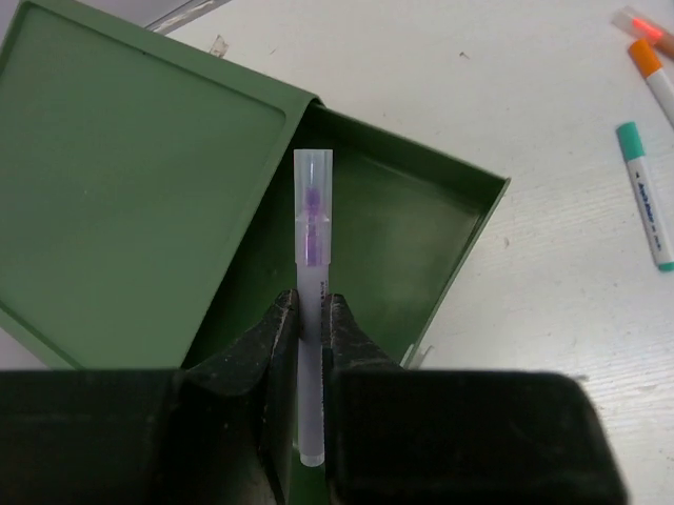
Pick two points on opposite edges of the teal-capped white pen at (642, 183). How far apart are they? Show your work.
True size ≈ 12.2 cm
Endpoints: (625, 123), (668, 270)
Size in the image = √((668 - 625)² + (270 - 123)²) = 153 px
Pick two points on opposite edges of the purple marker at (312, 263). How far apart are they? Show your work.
True size ≈ 11.8 cm
Endpoints: (312, 149), (312, 466)
Size in the image = 466 - 149 = 317 px
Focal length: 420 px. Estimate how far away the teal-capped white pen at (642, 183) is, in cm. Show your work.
Distance = focal length × true size / size in the image = 420 × 12.2 / 153 = 33.5 cm
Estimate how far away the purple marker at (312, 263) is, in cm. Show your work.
Distance = focal length × true size / size in the image = 420 × 11.8 / 317 = 15.6 cm
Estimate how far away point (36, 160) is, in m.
0.231
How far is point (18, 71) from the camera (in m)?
0.238
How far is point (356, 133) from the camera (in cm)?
20.6
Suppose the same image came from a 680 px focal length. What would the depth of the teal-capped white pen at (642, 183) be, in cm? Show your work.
Distance = focal length × true size / size in the image = 680 × 12.2 / 153 = 54.2 cm
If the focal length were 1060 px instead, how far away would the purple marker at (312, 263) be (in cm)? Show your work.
Distance = focal length × true size / size in the image = 1060 × 11.8 / 317 = 39.5 cm
